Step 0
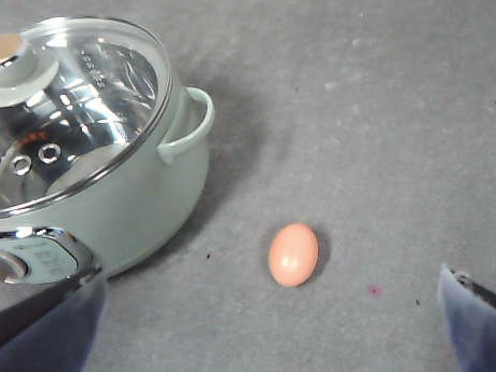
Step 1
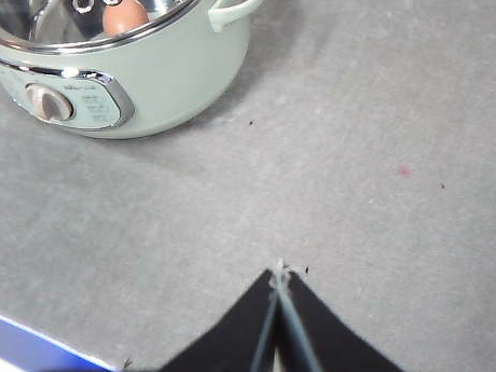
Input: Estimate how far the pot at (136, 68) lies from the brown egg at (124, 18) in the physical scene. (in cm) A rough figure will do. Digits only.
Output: 11
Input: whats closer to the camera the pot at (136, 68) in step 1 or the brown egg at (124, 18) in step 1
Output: pot
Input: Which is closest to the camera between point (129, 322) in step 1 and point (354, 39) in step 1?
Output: point (129, 322) in step 1
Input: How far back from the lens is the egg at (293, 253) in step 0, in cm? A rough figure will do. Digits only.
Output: 41
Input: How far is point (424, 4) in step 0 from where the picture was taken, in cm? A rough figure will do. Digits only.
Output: 61
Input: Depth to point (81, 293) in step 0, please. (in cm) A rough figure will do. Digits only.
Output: 11
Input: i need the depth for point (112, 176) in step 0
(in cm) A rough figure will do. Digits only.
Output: 37
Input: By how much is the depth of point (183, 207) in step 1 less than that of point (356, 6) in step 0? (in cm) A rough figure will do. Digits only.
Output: 19
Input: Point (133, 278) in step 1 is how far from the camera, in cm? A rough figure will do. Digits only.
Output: 43
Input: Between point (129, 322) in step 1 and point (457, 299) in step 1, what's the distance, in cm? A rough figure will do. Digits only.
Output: 27
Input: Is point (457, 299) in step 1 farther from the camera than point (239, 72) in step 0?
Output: no
